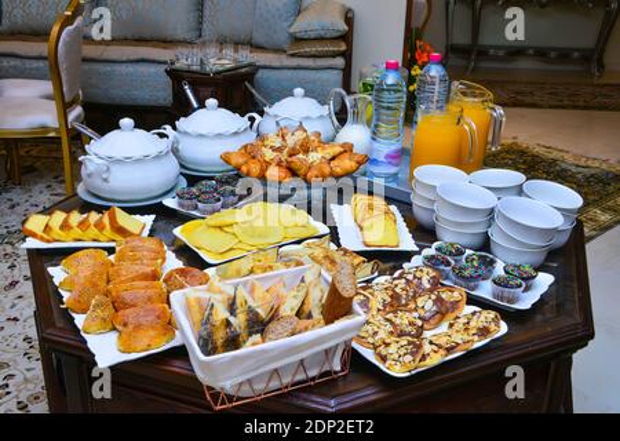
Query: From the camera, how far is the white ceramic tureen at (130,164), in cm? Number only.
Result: 247.3
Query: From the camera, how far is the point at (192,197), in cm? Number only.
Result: 247.5
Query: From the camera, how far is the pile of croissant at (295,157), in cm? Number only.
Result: 253.4
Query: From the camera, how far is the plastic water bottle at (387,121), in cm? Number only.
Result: 276.6
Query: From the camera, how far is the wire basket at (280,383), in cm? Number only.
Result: 184.3
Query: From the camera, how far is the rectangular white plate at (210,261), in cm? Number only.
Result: 222.6
